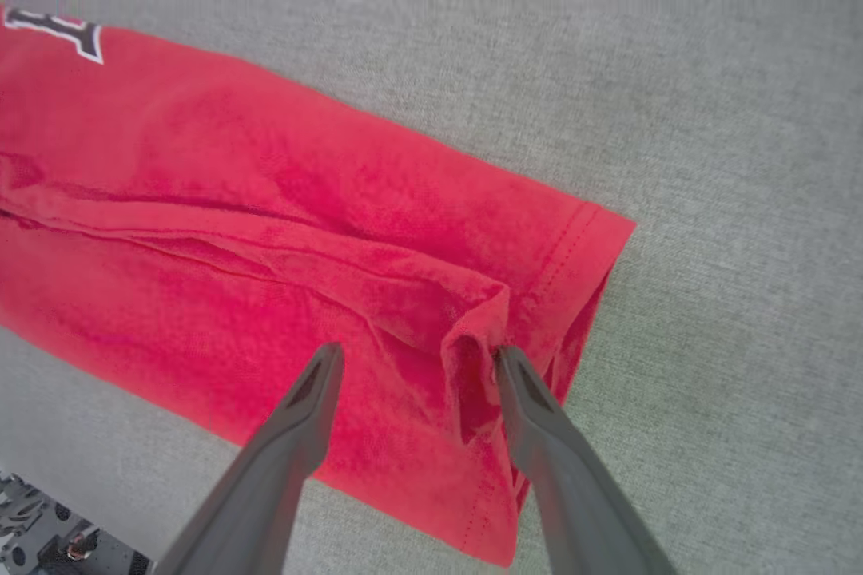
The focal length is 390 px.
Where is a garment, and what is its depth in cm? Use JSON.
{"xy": [195, 224], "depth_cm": 14.9}
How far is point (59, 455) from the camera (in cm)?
19.3
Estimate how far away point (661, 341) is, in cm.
13.2
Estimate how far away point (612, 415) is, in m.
0.135
